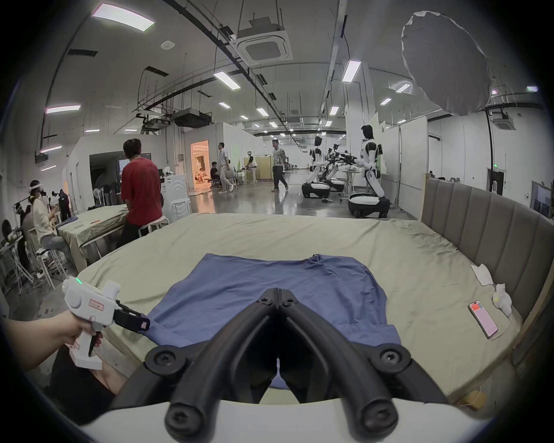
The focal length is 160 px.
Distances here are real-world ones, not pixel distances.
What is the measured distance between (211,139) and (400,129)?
7354 millimetres

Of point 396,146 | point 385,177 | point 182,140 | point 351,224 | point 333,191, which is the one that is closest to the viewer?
point 351,224

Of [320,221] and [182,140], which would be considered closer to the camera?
[320,221]

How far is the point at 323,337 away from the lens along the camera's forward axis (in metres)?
0.06

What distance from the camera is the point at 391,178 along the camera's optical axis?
10.281 feet

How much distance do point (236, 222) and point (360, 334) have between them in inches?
38.82

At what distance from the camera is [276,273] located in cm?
56.0

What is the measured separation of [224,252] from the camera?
711 millimetres

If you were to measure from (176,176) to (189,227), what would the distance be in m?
2.17

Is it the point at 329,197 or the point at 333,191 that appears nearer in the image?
the point at 329,197

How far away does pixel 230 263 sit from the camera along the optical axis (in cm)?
62.3

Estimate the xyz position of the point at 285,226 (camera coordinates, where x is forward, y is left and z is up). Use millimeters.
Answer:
(1008, -52, -33)

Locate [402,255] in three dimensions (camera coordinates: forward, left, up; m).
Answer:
(0.590, -0.566, -0.154)

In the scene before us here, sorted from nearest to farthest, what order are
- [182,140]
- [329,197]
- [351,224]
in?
[351,224]
[329,197]
[182,140]

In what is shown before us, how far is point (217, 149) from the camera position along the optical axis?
688.8 centimetres

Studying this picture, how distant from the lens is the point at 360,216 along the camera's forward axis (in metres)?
2.54

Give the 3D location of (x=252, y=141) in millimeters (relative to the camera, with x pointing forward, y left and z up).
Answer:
(7640, 1233, 4034)

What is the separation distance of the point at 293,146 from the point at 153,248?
25.534ft

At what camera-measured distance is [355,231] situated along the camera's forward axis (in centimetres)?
88.7

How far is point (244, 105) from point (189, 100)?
281.7cm

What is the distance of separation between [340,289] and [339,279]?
55 mm

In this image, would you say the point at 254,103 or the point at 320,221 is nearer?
the point at 320,221

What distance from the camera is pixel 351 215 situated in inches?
105.86
